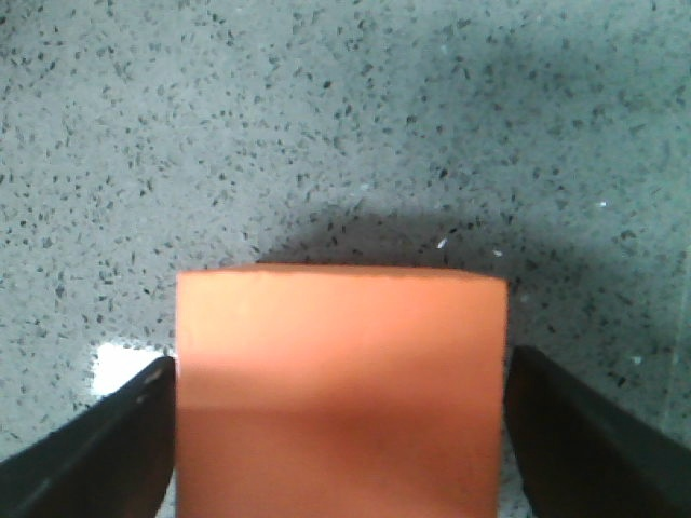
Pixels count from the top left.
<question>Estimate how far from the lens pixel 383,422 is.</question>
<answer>9.2 centimeters</answer>
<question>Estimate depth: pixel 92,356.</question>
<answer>15.8 centimeters</answer>
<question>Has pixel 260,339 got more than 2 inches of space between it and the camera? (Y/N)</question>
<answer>Y</answer>
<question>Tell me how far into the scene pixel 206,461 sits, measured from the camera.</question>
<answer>9.3 centimeters</answer>
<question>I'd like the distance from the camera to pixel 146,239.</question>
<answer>15.8 centimeters</answer>
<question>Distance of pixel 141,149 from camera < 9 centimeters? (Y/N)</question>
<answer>N</answer>
